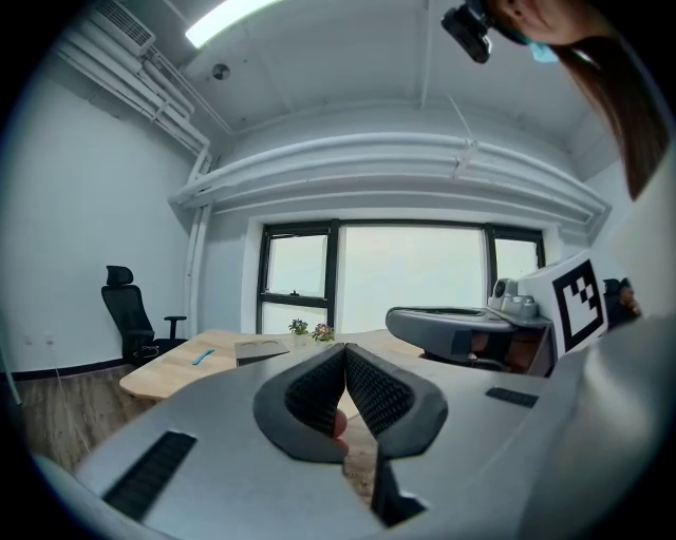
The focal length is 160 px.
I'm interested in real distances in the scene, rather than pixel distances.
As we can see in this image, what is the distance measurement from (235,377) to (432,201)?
1.569m

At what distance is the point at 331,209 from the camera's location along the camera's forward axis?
141.0 cm

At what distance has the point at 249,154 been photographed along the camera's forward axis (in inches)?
62.80

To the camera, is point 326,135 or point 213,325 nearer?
point 326,135

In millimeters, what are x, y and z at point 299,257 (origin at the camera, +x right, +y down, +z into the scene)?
(-460, -115, 1765)

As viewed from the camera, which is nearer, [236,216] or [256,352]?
[256,352]

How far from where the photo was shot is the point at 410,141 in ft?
2.580

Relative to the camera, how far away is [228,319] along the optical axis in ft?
5.058

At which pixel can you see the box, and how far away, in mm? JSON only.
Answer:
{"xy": [261, 351], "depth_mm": 625}

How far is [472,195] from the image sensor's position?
3.716 ft

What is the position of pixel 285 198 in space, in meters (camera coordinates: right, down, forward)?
(-0.562, -0.717, 1.525)

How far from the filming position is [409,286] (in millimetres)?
1508

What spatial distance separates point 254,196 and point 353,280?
4.823ft

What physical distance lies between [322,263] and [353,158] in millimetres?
1042

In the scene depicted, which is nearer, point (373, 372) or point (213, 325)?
point (373, 372)

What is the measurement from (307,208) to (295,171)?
376mm

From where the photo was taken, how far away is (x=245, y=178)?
1243mm

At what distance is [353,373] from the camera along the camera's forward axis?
91 millimetres
